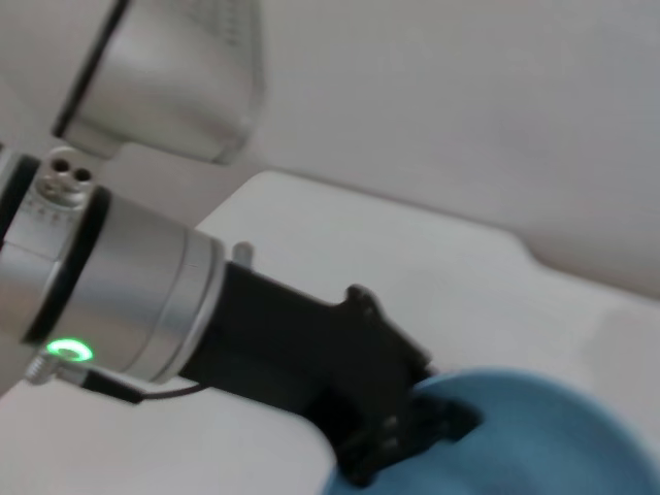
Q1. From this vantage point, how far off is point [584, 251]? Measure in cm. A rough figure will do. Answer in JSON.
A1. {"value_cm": 46}

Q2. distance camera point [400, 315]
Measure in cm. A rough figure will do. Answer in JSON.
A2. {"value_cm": 51}

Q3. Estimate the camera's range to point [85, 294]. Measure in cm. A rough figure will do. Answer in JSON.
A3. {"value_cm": 21}

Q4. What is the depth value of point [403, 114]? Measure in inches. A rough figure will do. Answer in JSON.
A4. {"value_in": 19}

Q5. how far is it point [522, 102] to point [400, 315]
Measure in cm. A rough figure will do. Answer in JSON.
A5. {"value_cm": 20}

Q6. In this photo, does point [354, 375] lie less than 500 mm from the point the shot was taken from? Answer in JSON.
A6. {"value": true}

